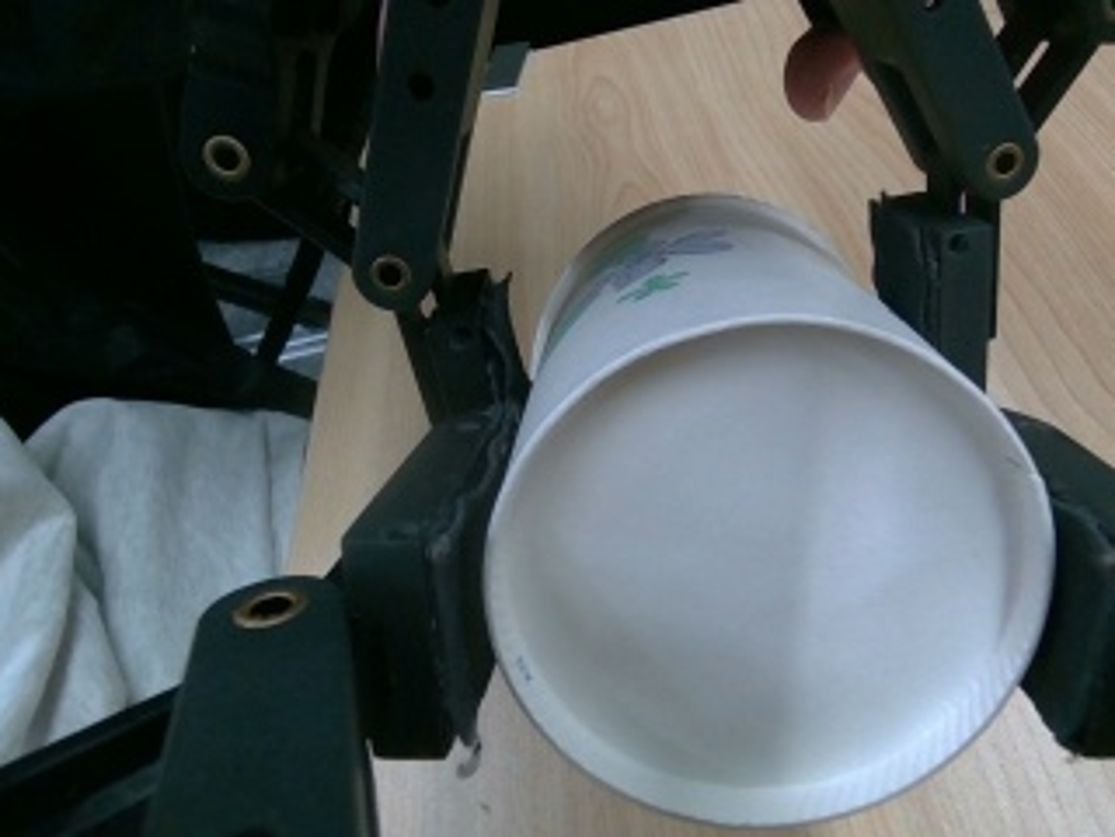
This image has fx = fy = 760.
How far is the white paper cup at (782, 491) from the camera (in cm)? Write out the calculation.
Real size ≈ 5.1 cm
Edges: (547, 732), (925, 345)
Size in pixels = √((925 - 547)² + (732 - 345)²) = 541 px
Distance = focal length × real size / size in pixels = 760 × 5.1 / 541 = 7.2 cm
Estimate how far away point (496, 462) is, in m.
0.084
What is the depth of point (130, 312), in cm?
29.9
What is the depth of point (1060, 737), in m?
0.075
